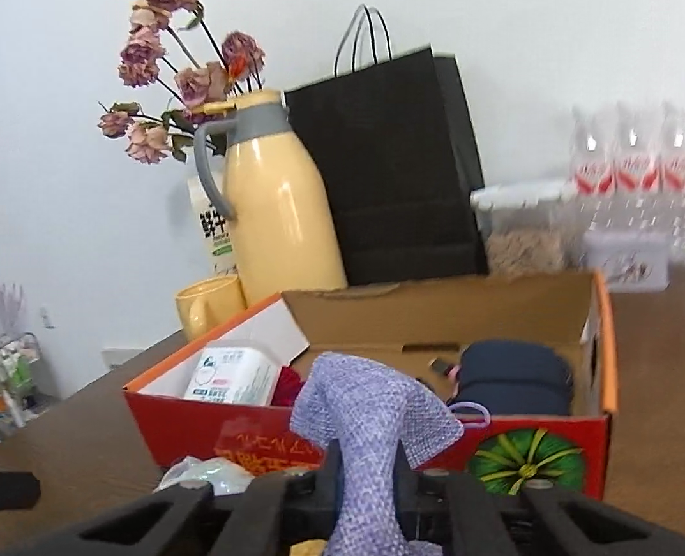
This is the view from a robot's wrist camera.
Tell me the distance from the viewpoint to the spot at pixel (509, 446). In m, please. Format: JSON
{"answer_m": 0.192}

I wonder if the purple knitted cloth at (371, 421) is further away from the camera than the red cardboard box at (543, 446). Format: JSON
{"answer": false}

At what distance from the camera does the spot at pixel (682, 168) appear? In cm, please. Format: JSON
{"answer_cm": 47.7}

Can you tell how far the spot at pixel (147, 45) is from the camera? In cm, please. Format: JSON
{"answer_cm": 58.8}

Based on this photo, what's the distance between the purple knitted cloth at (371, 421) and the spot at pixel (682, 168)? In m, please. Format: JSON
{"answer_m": 0.582}

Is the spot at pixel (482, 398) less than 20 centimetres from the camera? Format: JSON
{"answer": false}

